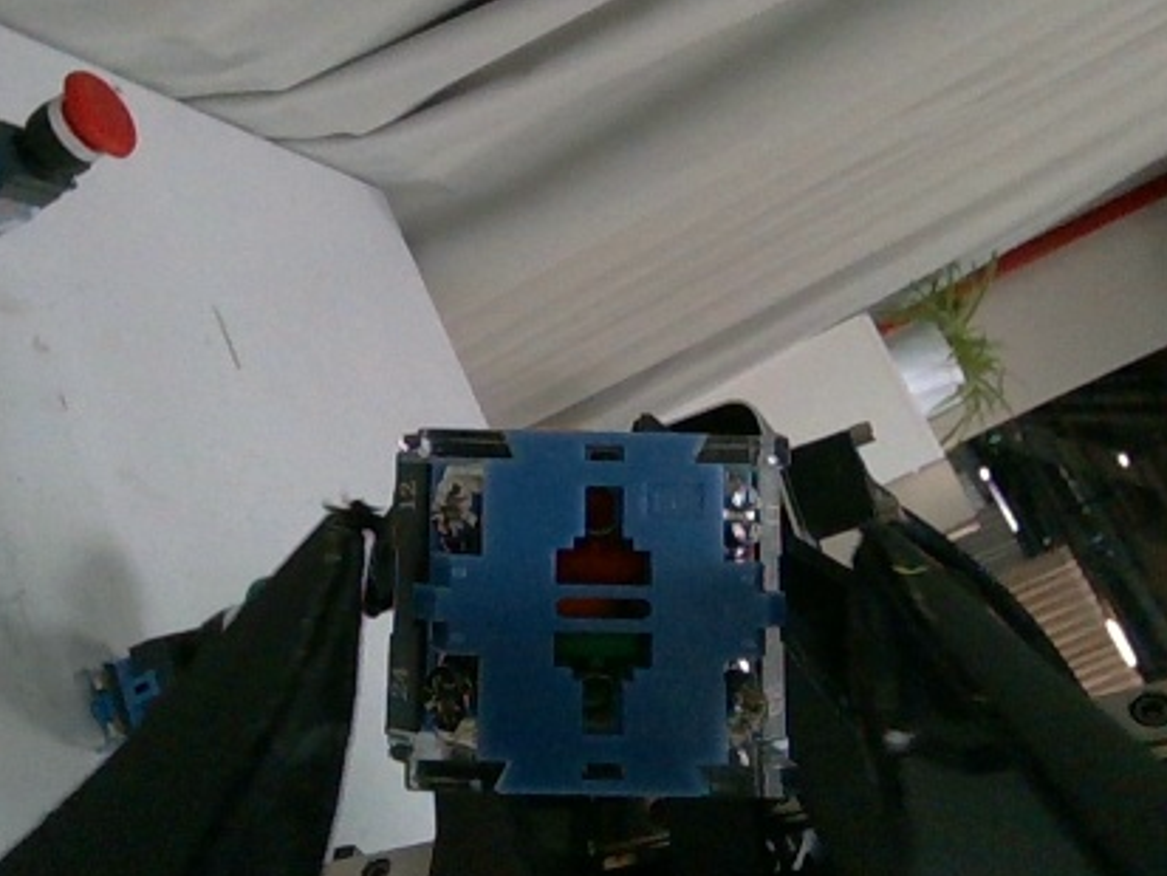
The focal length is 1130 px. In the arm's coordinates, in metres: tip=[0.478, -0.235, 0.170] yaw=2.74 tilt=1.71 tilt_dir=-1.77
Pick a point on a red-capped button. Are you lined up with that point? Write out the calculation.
Red-capped button: at (100, 117)
Spot straight below the gripper: (591, 513)
Gap right in the picture ≈ -0.076 m
Gap up in the picture ≈ 0.352 m
Picture right, in the arm's axes = (cos(yaw), sin(yaw)) = (cos(2.74), sin(2.74)) = (-0.920, 0.391)
Picture up, in the arm's axes = (-sin(yaw), cos(yaw)) = (-0.391, -0.920)
Move = gap right × picture right + gap up × picture up = -0.076 × (-0.920, 0.391) + 0.352 × (-0.391, -0.920) = (-0.068, -0.354) m
New position = tip + move = (0.478, -0.235) + (-0.068, -0.354) = (0.410, -0.589) m
Length of the move = √((-0.068)² + (-0.354)²) = 0.360 m
Lined up (within 0.02 m)? 0.360 ≥ 0.02, so no
